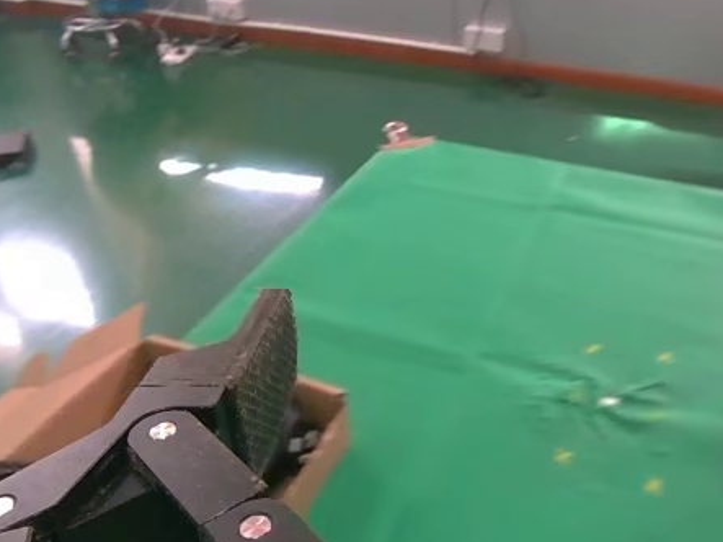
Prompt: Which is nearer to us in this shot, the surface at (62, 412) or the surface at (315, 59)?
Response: The surface at (62, 412)

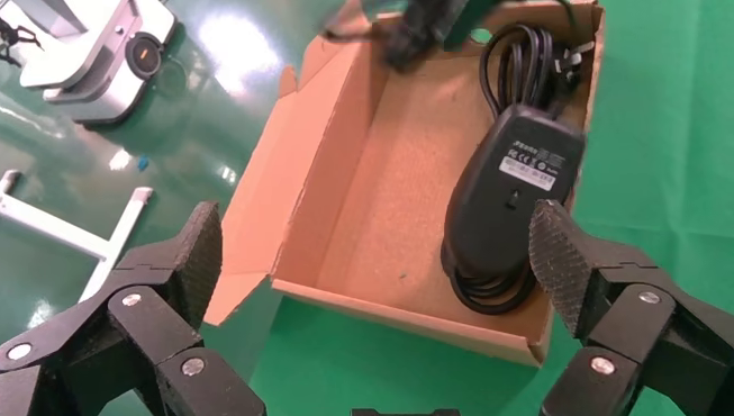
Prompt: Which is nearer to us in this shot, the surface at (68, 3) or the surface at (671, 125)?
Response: The surface at (671, 125)

